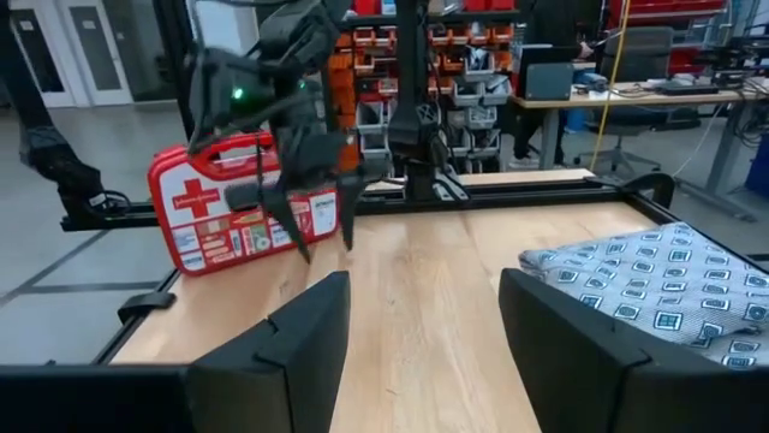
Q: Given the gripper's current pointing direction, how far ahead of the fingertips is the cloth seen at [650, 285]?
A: 230 mm
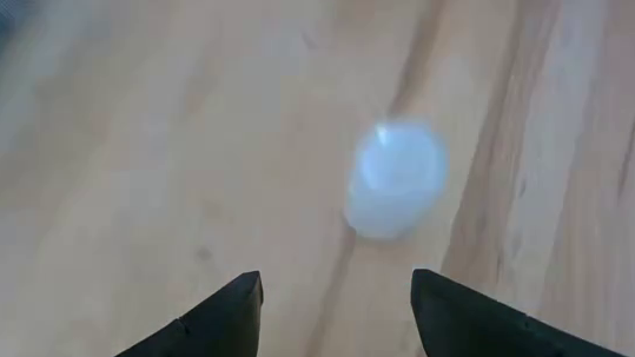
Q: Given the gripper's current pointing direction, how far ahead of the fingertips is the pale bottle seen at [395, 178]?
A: 94 mm
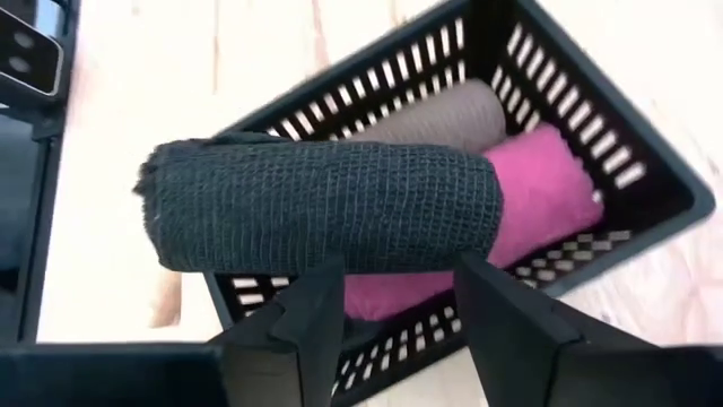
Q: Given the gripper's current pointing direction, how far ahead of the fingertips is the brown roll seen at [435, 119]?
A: 47 mm
